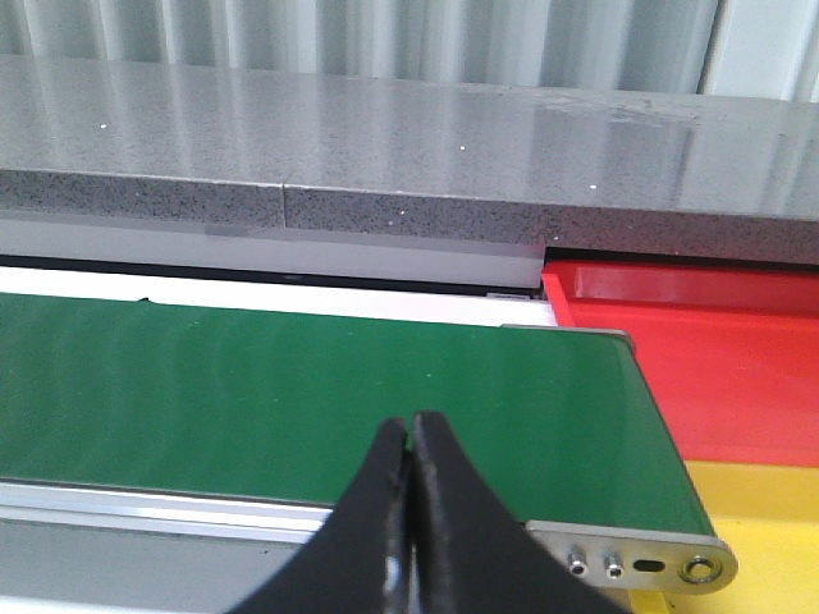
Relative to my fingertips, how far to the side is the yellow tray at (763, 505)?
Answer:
right 18.4cm
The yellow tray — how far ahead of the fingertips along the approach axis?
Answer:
approximately 17.8cm
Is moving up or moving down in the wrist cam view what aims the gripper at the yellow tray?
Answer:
down
